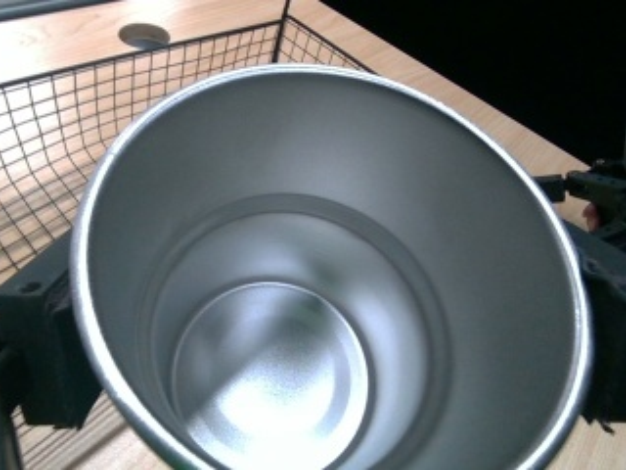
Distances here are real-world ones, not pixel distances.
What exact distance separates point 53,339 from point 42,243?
0.742ft

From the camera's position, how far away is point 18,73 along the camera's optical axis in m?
0.346

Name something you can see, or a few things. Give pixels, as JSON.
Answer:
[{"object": "cup", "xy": [327, 292]}]

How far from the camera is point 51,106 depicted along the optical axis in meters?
0.330

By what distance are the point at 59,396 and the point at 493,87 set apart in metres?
0.828

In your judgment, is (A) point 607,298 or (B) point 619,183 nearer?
(A) point 607,298

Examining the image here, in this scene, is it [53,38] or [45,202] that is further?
[53,38]

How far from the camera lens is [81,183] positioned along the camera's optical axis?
0.287m

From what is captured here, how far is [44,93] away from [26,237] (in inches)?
6.10

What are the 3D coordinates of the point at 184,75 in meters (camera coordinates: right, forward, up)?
(-0.119, 0.387, 0.148)

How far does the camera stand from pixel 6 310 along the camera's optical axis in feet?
0.206

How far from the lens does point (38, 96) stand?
0.334 meters

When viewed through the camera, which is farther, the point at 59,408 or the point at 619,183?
the point at 619,183

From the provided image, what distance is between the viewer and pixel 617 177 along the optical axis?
329mm

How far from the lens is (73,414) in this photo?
0.232 ft

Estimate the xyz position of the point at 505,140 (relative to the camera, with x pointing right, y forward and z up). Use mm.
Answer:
(198, 448, 98)

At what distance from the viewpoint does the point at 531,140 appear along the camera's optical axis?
0.458 m

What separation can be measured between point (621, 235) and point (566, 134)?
0.558m
